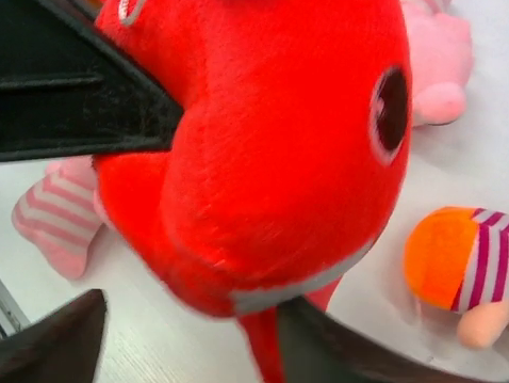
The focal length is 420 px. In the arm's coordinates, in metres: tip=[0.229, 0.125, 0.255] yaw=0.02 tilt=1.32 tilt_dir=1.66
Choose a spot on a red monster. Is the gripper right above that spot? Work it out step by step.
Red monster: pixel (288, 142)
Spot straight below the gripper: (189, 295)
Gap right in the picture ≈ 0.041 m
Gap up in the picture ≈ 0.017 m
Picture right, in the arm's axes = (cos(yaw), sin(yaw)) = (cos(0.02), sin(0.02)) = (1.000, 0.020)
Picture up, in the arm's axes = (-sin(yaw), cos(yaw)) = (-0.020, 1.000)
Move = gap right × picture right + gap up × picture up = 0.041 × (1.000, 0.020) + 0.017 × (-0.020, 1.000) = (0.041, 0.018) m
New position = tip + move = (0.229, 0.125) + (0.041, 0.018) = (0.270, 0.143) m
Length of the move = √(0.041² + 0.018²) = 0.045 m
Lined up (within 0.02 m)? 0.045 ≥ 0.02, so no
